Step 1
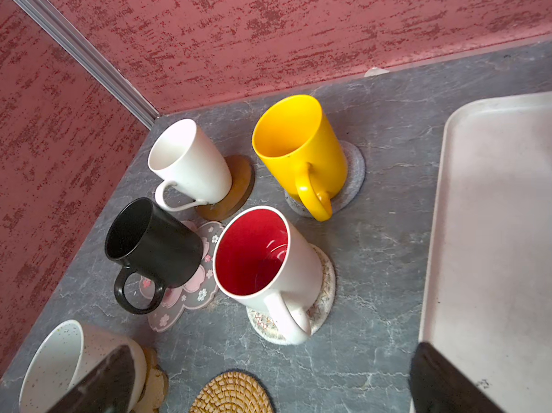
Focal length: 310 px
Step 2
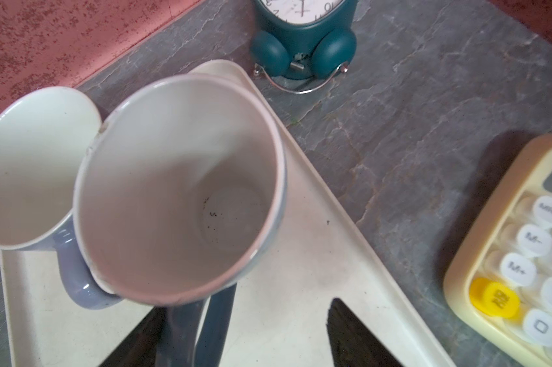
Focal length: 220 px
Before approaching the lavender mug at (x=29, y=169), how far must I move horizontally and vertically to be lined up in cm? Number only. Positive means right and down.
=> -13.8, -3.5
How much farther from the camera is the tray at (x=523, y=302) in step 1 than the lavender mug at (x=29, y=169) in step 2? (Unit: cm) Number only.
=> 9.1
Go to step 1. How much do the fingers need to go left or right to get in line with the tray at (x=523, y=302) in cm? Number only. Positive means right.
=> 19.5
